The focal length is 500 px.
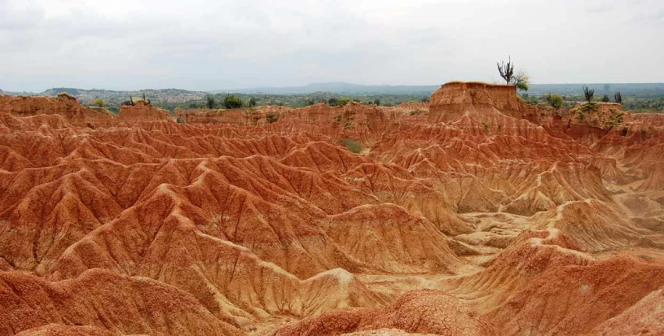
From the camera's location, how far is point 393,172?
6444cm

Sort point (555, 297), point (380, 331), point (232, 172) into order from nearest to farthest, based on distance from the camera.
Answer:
1. point (380, 331)
2. point (555, 297)
3. point (232, 172)

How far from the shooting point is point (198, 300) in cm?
3531

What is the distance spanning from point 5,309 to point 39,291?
1.83 metres

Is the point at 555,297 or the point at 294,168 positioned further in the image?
the point at 294,168

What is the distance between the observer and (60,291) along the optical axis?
26875 millimetres

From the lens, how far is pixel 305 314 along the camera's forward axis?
35438mm

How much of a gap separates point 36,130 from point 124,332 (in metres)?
50.5

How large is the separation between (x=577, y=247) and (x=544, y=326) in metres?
13.1

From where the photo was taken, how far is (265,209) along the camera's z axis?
45594mm

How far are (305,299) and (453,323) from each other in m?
16.2

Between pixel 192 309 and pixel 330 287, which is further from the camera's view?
pixel 330 287

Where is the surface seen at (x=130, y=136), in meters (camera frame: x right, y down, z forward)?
(-31.32, -4.91, 77.62)

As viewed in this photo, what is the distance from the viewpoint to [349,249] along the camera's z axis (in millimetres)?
47500

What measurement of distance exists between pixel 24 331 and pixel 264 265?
61.7 ft

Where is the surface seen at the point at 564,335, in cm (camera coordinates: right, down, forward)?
(1320, 952, 2842)

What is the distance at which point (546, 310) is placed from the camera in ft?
99.6

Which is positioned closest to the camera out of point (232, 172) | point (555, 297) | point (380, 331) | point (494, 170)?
point (380, 331)

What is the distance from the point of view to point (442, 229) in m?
58.1

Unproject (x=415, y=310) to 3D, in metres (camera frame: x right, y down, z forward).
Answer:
(3.91, 6.71, 23.55)

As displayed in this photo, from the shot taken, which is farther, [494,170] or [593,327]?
[494,170]

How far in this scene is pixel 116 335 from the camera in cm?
2620

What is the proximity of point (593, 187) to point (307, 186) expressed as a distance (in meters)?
44.1
